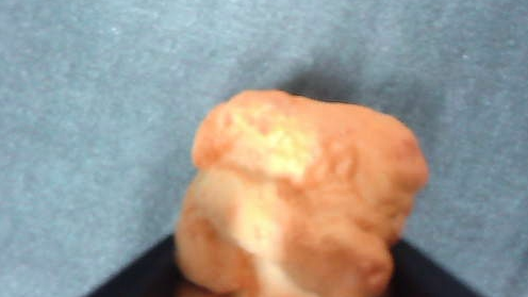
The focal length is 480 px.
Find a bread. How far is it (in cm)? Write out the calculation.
Pixel: (298, 196)
Endpoints: (176, 230), (392, 270)
Size in the image = √((392 - 176)² + (270 - 230)²) = 220 px
Physical size ≈ 4.5 cm
Distance from the camera = focal length · physical size / size in the image = 480 · 4.5 / 220 = 9.8 cm
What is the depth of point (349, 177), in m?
0.095
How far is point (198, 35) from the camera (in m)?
0.147
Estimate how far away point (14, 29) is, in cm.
14.9
